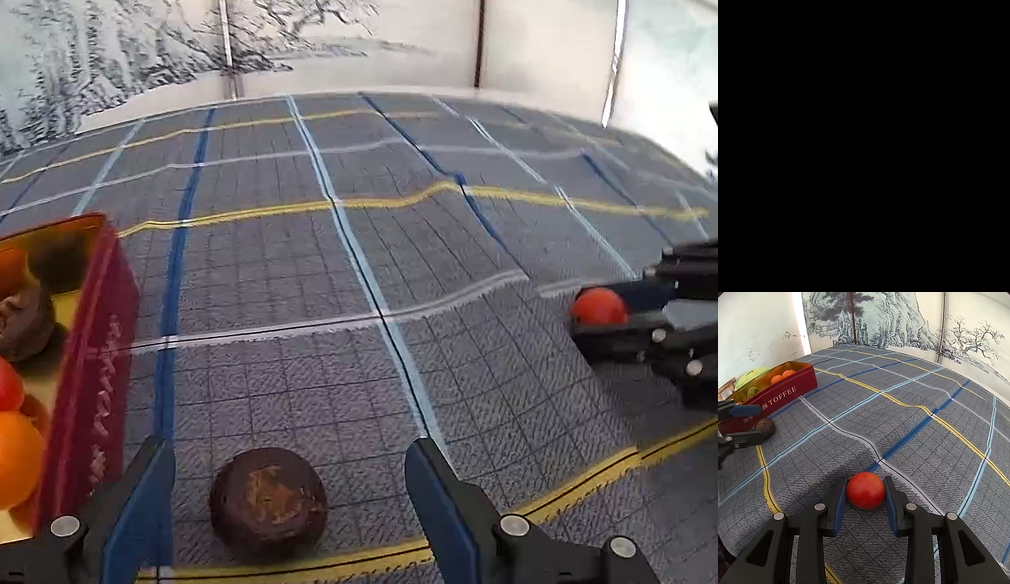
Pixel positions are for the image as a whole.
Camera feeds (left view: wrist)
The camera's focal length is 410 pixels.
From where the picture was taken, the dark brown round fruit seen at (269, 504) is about 0.091 meters away.
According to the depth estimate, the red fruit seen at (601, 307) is 0.181 meters from the camera.
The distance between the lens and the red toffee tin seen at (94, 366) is 0.121 meters.
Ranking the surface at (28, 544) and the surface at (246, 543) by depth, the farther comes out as the surface at (246, 543).
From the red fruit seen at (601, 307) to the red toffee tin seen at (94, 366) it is 0.225 meters.
